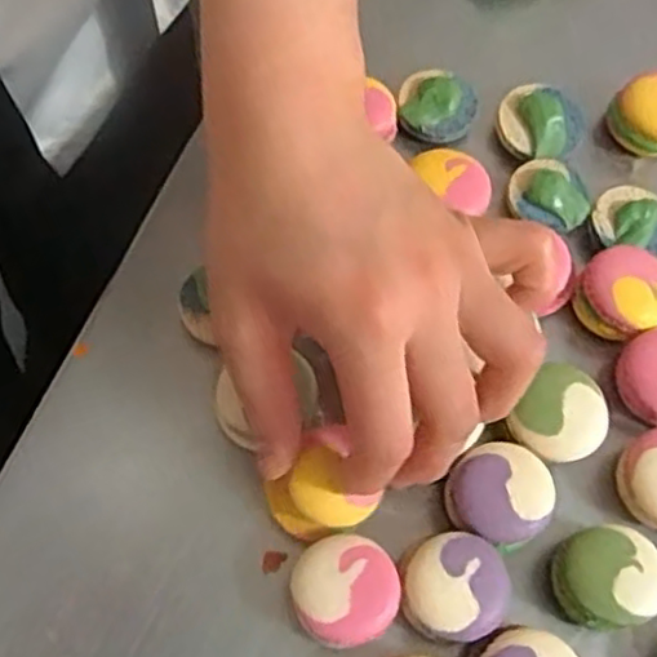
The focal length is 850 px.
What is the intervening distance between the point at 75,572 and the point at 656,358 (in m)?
0.237

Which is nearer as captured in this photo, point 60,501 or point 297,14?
point 297,14

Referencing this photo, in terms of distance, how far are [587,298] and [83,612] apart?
0.231 metres

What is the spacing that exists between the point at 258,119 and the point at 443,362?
0.310 feet

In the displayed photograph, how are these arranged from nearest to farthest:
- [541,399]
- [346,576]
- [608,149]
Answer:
[346,576], [541,399], [608,149]

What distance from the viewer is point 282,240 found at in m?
0.256

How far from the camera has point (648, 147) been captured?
0.396m

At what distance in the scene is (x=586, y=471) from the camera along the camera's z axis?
1.123 feet

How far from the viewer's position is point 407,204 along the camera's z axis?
268 millimetres

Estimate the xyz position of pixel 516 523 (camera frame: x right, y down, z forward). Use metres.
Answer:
(0.067, 0.070, 0.301)

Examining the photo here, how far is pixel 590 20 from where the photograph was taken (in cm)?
45.4

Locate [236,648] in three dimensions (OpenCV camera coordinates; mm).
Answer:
(-33, 114, 295)

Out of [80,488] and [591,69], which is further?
[591,69]

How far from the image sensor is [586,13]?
0.456 m

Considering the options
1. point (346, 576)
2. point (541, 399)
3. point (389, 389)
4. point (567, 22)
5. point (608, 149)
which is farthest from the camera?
point (567, 22)

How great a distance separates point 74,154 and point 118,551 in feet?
0.775

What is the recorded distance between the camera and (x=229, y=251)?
0.873 feet

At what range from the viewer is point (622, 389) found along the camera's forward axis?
0.348 metres

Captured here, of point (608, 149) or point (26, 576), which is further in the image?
point (608, 149)

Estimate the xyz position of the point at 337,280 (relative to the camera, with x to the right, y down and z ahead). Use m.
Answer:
(0.002, -0.014, 0.249)

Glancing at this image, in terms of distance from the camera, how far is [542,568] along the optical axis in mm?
319

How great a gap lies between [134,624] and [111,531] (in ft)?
0.115

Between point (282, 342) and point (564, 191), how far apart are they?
0.547ft
